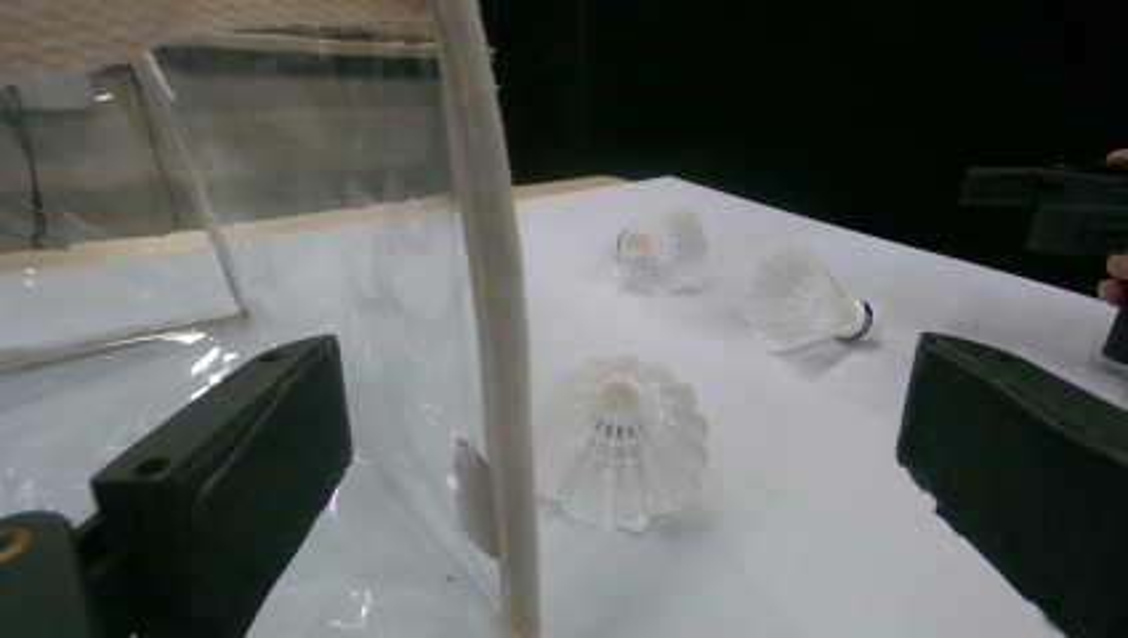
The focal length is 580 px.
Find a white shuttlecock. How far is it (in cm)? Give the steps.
Location: (802, 312)
Opposite edges: (772, 351), (834, 282)
Size in the image = sqrt((834 - 772)^2 + (351 - 282)^2) = 93 px
Physical size ≈ 5.4 cm
Depth = focal length * physical size / size in the image = 580 * 5.4 / 93 = 33.7 cm
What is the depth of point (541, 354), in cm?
31.5
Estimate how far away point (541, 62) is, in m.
1.393
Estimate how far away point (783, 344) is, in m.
0.355
